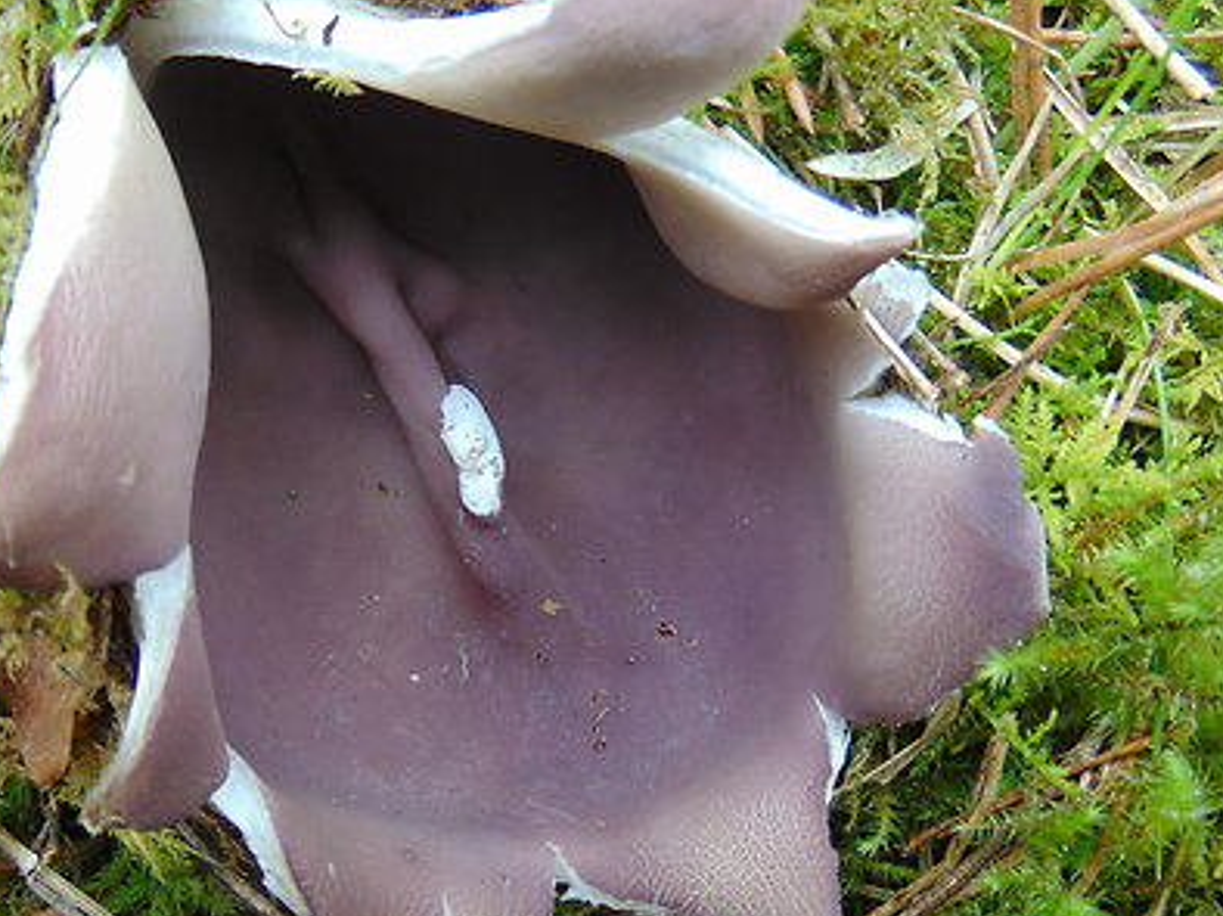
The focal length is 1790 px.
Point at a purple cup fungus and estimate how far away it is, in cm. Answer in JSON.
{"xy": [485, 458], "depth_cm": 16.2}
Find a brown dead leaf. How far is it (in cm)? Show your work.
Location: (41, 706)
Endpoints: (35, 634), (48, 787)
Size in pixels = √((48 - 35)² + (787 - 634)²) = 154 px
True size ≈ 1.2 cm
Depth = focal length × true size / size in pixels = 1790 × 1.2 / 154 = 13.9 cm
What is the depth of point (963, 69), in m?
0.175
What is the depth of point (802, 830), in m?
0.152
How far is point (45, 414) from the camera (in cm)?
12.1
